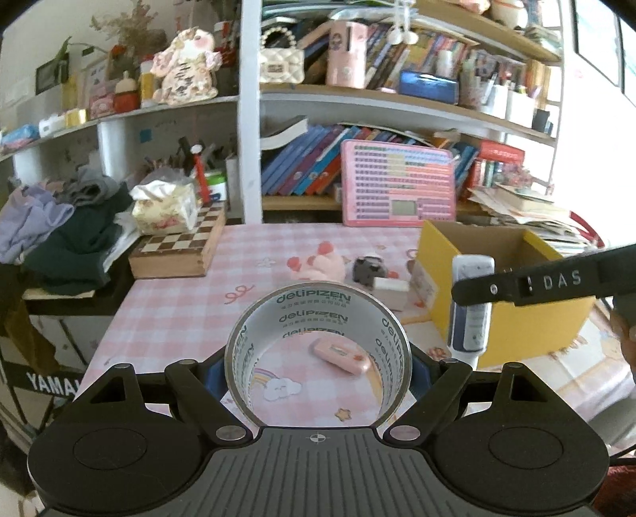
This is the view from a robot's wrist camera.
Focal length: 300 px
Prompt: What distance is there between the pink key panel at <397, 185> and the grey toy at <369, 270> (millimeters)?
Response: 347 millimeters

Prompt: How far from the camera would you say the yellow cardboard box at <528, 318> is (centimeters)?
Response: 29.6 centimeters

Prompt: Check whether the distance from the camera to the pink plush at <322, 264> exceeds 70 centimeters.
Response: no

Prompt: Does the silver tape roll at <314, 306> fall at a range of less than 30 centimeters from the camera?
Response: yes

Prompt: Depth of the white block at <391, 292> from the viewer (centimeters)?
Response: 42.6 centimeters

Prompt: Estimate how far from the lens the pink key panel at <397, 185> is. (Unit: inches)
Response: 28.3 inches

